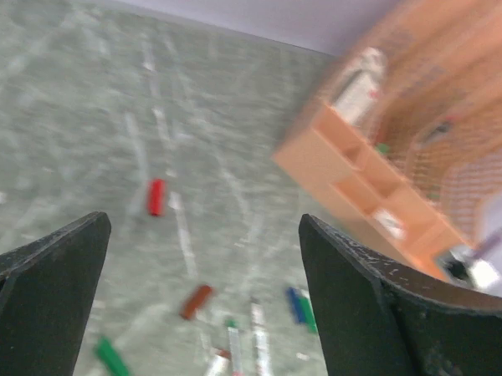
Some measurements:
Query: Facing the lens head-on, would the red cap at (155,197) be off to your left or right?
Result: right
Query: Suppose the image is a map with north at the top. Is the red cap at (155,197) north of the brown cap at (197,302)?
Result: yes
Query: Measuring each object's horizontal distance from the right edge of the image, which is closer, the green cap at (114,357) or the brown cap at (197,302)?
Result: the brown cap
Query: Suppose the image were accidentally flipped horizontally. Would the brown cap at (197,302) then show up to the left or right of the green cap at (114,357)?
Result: left
